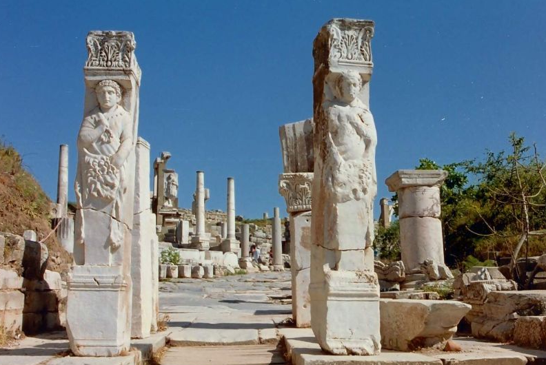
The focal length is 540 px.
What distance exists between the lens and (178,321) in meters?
8.84

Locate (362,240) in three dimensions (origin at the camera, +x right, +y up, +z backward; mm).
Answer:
(768, -498, -4618)

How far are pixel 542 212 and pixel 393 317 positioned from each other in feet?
31.0

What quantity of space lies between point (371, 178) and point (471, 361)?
1.67m

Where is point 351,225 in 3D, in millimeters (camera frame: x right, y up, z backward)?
(673, -368, -4614)

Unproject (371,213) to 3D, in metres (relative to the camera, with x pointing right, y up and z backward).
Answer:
(0.85, -0.27, -4.63)

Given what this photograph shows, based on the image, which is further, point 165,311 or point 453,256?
point 453,256

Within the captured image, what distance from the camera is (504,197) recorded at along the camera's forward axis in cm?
1486

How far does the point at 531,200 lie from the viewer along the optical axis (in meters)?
13.5

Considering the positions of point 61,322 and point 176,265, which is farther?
point 176,265

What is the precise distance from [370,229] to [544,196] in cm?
1186

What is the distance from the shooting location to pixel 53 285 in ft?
25.0

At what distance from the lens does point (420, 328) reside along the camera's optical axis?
5174 mm

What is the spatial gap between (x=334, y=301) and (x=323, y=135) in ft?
4.79

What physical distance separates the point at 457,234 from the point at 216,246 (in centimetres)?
1974

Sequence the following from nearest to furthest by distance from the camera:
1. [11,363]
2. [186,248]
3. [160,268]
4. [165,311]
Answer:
[11,363] → [165,311] → [160,268] → [186,248]

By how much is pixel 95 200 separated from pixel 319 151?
207 centimetres

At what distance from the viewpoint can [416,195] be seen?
12437mm

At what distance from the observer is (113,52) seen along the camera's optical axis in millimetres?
5130

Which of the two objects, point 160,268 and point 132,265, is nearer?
point 132,265

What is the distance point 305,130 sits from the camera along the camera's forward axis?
857 cm

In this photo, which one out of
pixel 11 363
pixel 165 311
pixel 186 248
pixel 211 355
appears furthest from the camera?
pixel 186 248

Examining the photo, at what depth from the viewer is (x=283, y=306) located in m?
12.3
